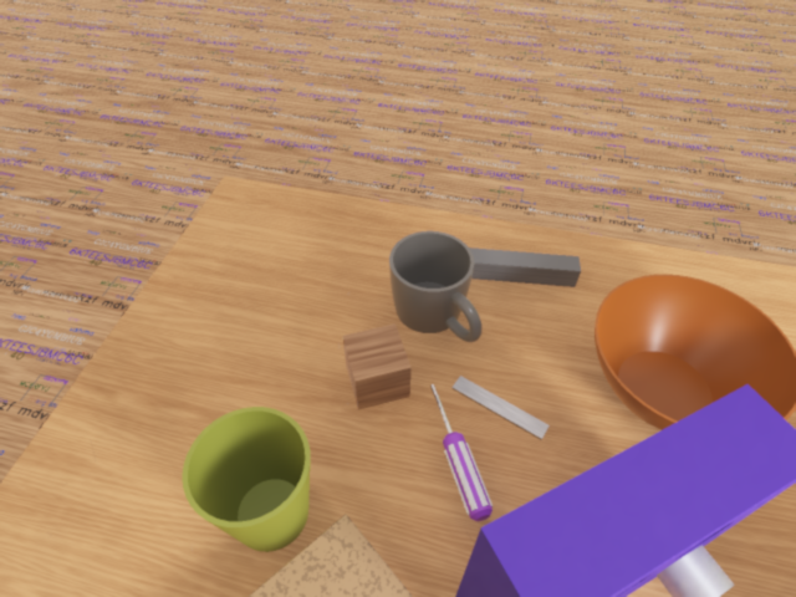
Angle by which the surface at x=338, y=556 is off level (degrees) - 0°
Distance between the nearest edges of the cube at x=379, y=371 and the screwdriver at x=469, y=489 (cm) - 1.7 centimeters
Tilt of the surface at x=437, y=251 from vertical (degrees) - 3°
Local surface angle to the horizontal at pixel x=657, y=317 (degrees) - 57°
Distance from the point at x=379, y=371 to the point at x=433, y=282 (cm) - 13.7 centimeters
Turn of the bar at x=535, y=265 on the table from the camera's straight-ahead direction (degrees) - 84°
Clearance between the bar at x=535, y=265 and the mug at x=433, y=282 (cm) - 0.7 centimeters
